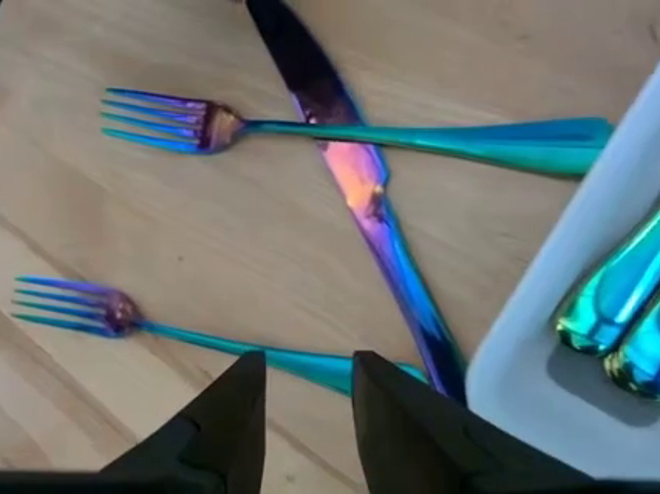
1. Which side of the teal fork at pixel column 551, row 147 do I nudge, right or left, so it ends up closer to the middle of the image?
right
2. If the knife at pixel column 325, row 102 should be pushed away from the handle at pixel column 603, row 303, do the fingers go on its right or left side in the camera image?
right
3. In a Ken Burns effect going from the knife at pixel column 325, row 102 to the teal fork at pixel column 551, row 147, does the view drift right or left?
right
4. If a horizontal line sweeps up the photo from its bottom edge, which would it touch first, the teal fork at pixel column 551, row 147 or the handle at pixel column 603, row 303?
the handle
